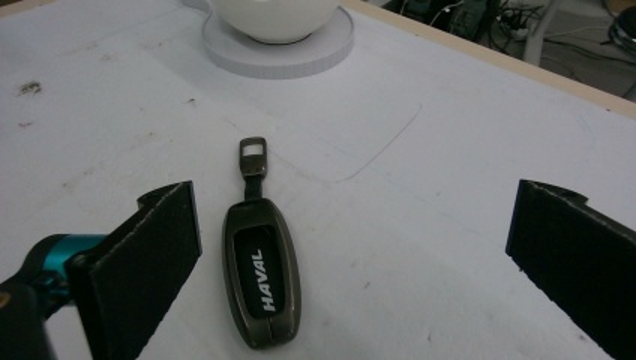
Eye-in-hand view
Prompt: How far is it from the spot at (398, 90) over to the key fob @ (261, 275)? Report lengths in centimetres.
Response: Roughly 21.6 centimetres.

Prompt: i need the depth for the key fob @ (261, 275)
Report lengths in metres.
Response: 0.174 metres from the camera.

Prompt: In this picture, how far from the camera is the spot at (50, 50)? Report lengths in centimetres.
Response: Roughly 35.1 centimetres.

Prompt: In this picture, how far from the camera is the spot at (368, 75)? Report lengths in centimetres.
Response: The camera is 32.3 centimetres from the spot at (368, 75).

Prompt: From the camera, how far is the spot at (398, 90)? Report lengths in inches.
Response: Maybe 12.1 inches.

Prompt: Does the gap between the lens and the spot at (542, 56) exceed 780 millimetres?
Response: Yes.

